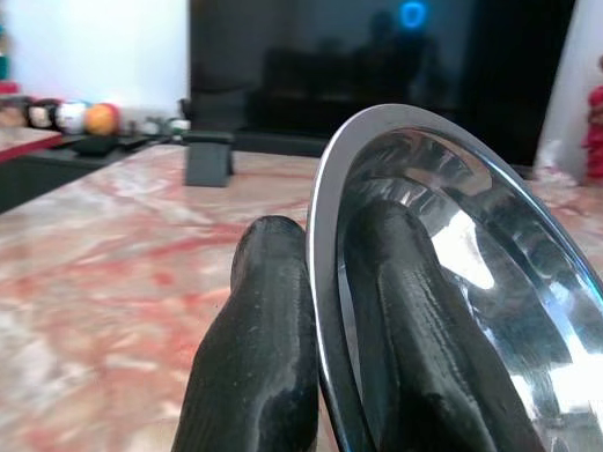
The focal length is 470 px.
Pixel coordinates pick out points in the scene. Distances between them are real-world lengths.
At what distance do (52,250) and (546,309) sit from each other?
0.46 m

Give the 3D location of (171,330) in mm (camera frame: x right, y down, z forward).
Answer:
(-100, 80, 360)

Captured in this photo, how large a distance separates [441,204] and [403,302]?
0.11 m

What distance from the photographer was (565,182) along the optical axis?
1.32 metres

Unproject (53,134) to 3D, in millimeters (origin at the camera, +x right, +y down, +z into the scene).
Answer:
(-521, -193, 961)

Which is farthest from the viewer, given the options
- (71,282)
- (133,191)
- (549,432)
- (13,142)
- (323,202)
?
(13,142)

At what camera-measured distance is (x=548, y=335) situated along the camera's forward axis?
17.4 cm

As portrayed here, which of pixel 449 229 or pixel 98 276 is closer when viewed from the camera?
pixel 449 229

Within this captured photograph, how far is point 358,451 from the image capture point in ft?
0.21

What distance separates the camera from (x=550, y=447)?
158 mm

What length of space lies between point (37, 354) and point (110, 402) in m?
0.08

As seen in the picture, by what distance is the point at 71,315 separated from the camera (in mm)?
369

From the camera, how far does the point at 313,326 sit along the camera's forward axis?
6.7cm

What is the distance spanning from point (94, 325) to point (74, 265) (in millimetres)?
112

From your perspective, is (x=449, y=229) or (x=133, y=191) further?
(x=133, y=191)

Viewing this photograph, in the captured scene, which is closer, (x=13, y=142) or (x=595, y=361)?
(x=595, y=361)

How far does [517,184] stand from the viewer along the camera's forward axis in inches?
6.73

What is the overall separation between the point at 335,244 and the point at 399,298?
0.74 inches

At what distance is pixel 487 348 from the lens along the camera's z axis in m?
0.06

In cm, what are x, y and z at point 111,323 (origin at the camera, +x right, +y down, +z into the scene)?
(-14.8, 7.6, 36.3)

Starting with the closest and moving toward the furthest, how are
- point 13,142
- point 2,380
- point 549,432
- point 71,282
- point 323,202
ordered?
1. point 323,202
2. point 549,432
3. point 2,380
4. point 71,282
5. point 13,142

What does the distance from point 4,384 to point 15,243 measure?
0.23 meters

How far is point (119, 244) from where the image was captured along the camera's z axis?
494mm
